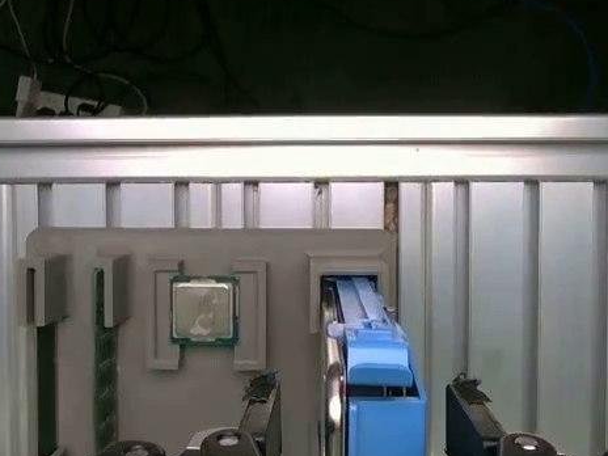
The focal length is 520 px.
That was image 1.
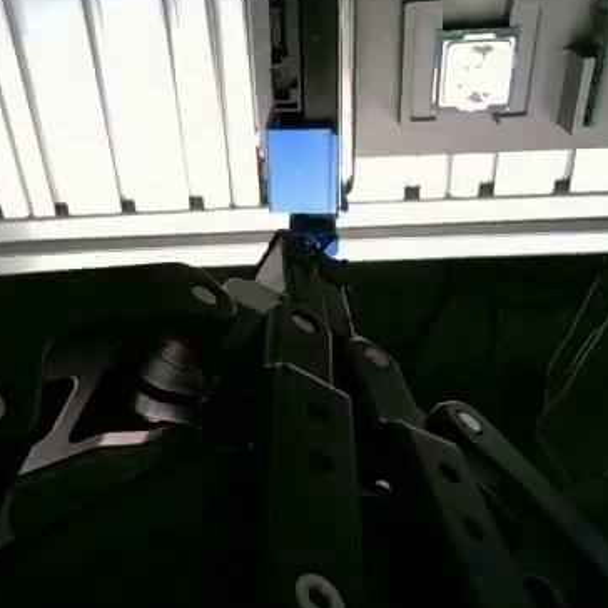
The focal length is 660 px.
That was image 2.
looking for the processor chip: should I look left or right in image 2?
Right
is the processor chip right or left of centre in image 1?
Left
